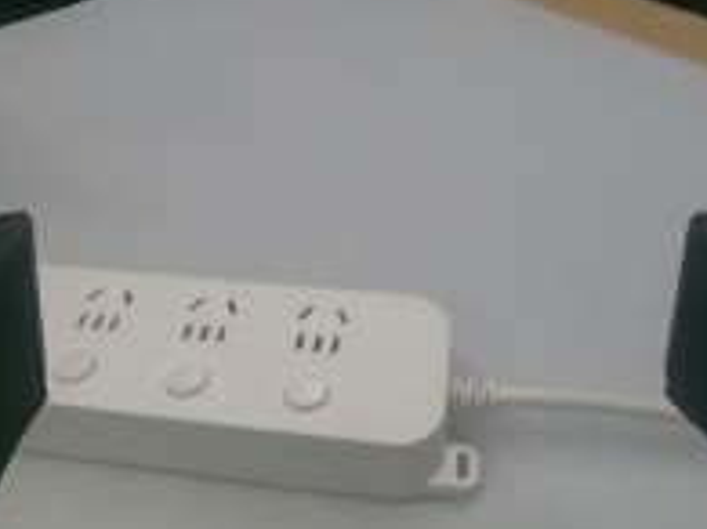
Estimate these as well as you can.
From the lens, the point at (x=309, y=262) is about 36.3cm away.
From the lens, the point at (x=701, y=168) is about 41.1cm away.
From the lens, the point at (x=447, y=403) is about 27.6cm away.
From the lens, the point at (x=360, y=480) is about 26.5cm away.
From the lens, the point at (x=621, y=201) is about 39.3cm away.
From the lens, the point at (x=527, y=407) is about 28.2cm away.
